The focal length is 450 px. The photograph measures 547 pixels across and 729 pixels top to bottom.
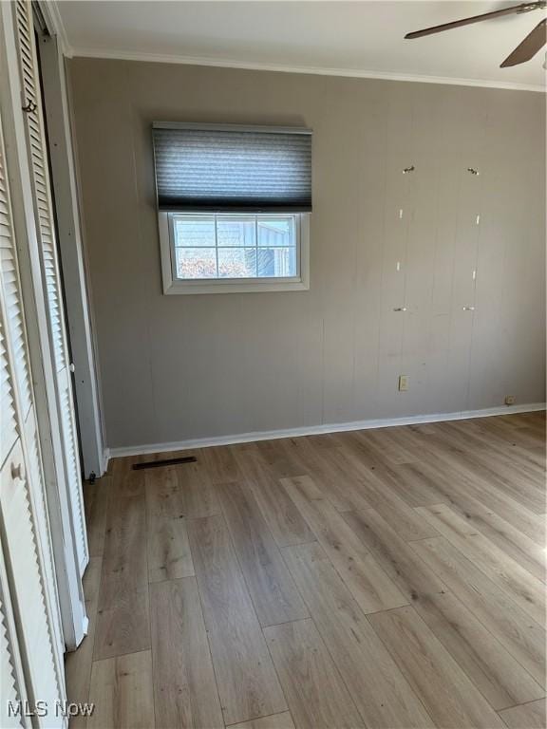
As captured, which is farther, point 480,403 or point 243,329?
point 480,403

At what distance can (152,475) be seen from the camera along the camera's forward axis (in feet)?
9.37

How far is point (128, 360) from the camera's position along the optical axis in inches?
119

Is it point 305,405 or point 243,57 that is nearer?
point 243,57

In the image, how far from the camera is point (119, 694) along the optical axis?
1.42m

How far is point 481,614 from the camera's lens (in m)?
1.72

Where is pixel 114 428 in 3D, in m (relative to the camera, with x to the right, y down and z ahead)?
(-1.09, 0.44, 3.10)

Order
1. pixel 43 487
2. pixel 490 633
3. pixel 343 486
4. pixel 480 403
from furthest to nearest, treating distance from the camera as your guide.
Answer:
1. pixel 480 403
2. pixel 343 486
3. pixel 490 633
4. pixel 43 487

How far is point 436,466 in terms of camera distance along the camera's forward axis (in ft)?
9.68

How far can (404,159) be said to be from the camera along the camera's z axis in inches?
127

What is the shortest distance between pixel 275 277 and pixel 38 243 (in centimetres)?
193

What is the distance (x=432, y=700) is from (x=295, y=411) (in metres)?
2.17

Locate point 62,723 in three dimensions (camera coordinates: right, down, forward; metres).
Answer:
(-0.57, 0.97, 1.23)

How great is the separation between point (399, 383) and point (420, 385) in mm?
194

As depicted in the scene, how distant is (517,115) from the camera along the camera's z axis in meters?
3.40

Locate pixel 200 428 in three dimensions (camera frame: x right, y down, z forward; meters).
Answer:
(-0.52, 0.46, 3.25)

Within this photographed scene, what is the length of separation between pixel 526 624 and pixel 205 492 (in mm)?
1656

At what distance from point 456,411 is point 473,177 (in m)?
1.84

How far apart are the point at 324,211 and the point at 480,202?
1.28 m

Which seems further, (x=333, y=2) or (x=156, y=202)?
(x=156, y=202)

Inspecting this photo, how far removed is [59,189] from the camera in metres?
2.38

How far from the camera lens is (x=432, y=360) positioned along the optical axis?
11.9 feet

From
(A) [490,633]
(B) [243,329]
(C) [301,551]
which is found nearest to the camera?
(A) [490,633]
